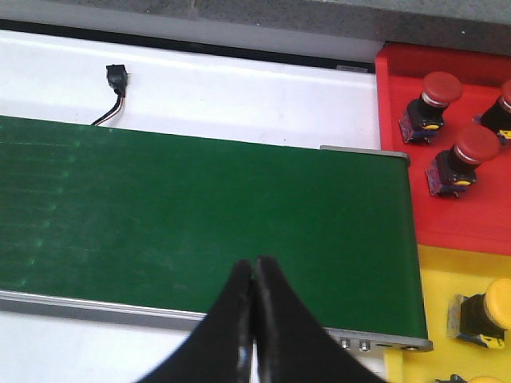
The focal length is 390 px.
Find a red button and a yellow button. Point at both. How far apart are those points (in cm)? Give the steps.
Red button: at (442, 87), depth ≈ 37.1 cm
Yellow button: at (497, 298), depth ≈ 27.7 cm
Gap across the image ≈ 17.0 cm
Depth gap = 37.1 − 27.7 = 9.4 cm
Straight-line distance = √(gap across the image² + depth gap²) = √(17.0² + 9.4²) = 19.4 cm
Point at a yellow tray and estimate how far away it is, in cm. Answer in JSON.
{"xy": [451, 271], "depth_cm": 35.8}
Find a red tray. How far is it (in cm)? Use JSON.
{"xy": [474, 221], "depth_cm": 38.5}
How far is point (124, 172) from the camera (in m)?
0.320
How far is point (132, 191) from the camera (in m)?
0.313
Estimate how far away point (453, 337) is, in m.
0.331
